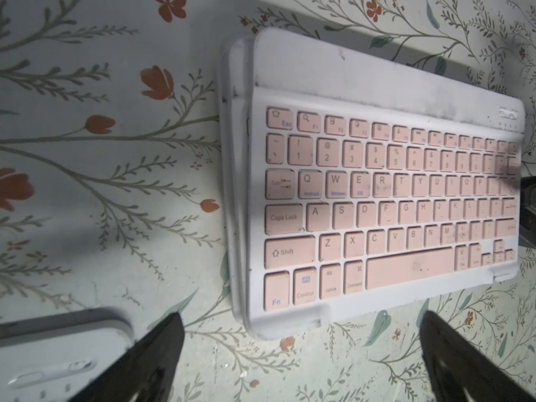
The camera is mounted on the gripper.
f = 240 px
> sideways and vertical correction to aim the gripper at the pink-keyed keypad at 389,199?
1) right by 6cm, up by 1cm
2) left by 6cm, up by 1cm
1
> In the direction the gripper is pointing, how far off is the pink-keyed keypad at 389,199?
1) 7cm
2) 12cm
1
